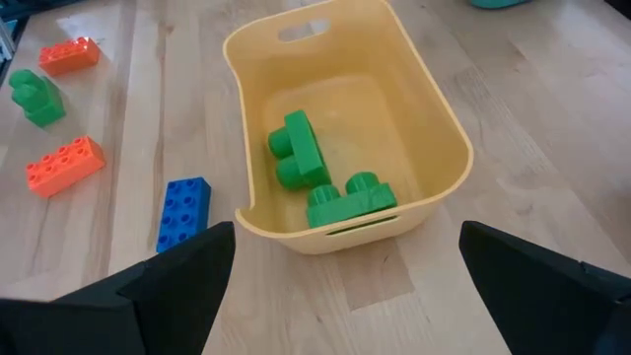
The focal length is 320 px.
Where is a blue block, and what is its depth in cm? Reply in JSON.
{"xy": [187, 196], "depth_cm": 25.5}
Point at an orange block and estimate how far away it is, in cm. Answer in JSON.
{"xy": [66, 166], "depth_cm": 29.6}
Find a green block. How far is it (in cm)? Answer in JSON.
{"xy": [301, 167], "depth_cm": 23.8}
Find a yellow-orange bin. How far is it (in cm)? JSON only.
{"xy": [347, 74], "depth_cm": 31.6}
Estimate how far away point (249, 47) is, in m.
0.274
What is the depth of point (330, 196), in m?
0.226
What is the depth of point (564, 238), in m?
0.216
